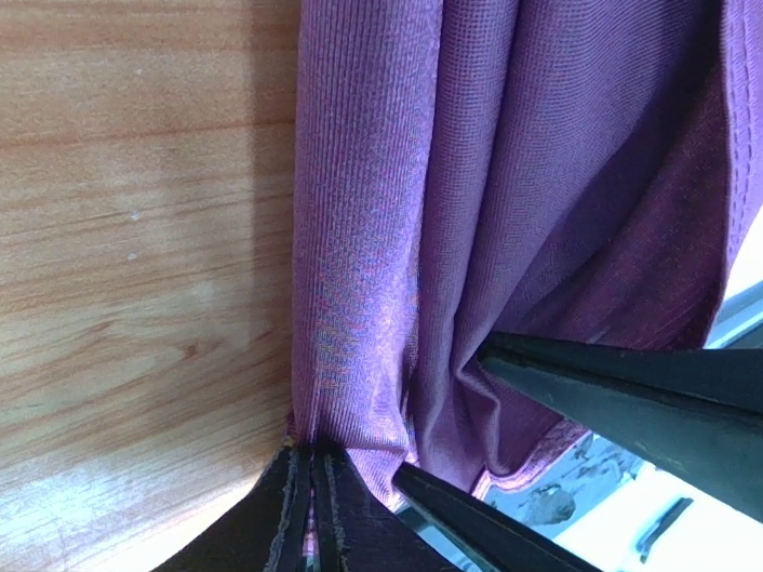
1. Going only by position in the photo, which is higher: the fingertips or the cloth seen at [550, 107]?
the cloth seen at [550, 107]
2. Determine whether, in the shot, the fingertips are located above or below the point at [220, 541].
above
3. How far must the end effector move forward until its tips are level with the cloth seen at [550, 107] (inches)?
1.0 inches
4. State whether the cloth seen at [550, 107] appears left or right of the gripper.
right
